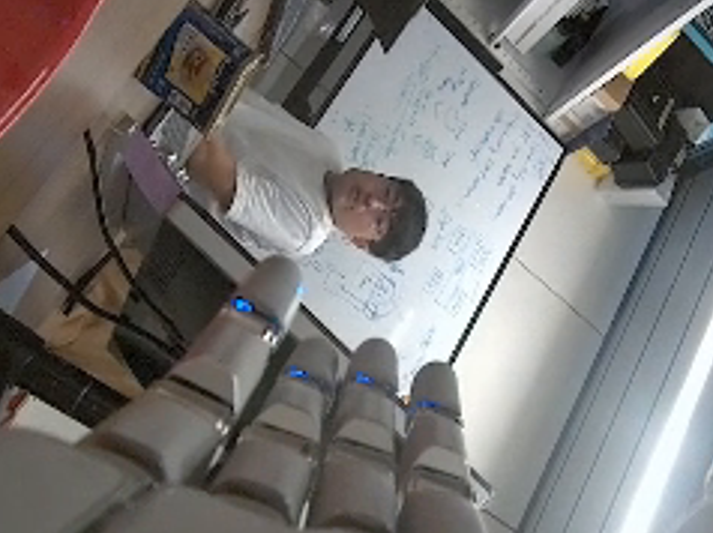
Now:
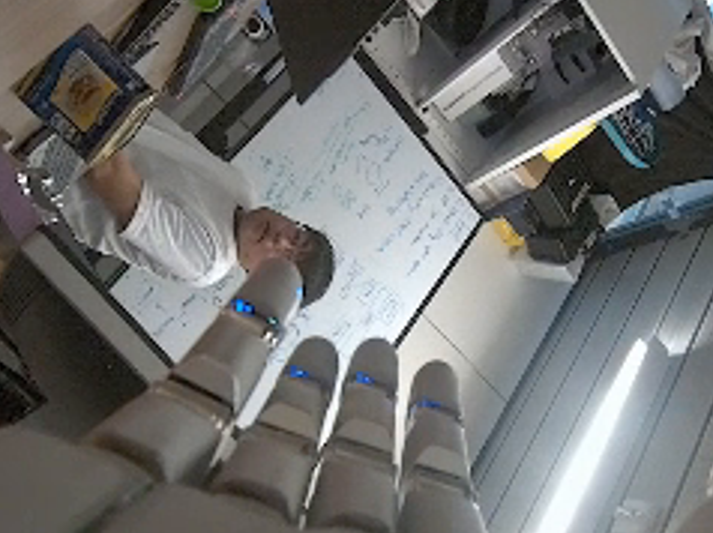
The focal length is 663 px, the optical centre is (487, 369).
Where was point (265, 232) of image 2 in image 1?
[355, 195]
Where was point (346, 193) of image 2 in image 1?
[427, 142]
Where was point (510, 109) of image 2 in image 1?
[585, 30]
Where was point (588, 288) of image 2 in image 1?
[681, 209]
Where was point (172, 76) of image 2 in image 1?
[260, 44]
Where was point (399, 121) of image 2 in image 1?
[473, 61]
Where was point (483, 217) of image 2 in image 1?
[566, 149]
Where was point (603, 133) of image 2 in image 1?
[687, 39]
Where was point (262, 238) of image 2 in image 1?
[353, 202]
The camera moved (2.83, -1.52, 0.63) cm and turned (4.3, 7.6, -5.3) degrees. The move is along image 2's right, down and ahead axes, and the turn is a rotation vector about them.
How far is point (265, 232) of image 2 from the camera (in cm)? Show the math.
Same point in image 1: (355, 195)
Lens distortion: small, but non-square pixels can throw off triangulation
Estimated depth ≈ 132.9 cm
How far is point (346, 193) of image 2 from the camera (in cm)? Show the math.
Same point in image 1: (427, 142)
Lens distortion: small, but non-square pixels can throw off triangulation
Estimated depth ≈ 179.8 cm
